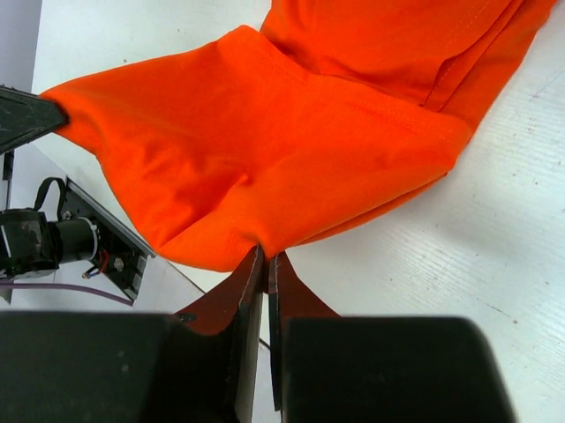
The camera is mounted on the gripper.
the surface at (541,404)–the surface at (425,290) distance - 11 centimetres.
the surface at (501,277) distance from viewpoint - 25 centimetres.
the surface at (425,290) distance from viewpoint - 28 centimetres.
nearer to lens (the surface at (297,270) / the surface at (449,278)) - The surface at (449,278).
the surface at (276,301) depth value - 9 centimetres.
estimated 3D distance, the surface at (71,117) to the surface at (297,270) - 22 centimetres.
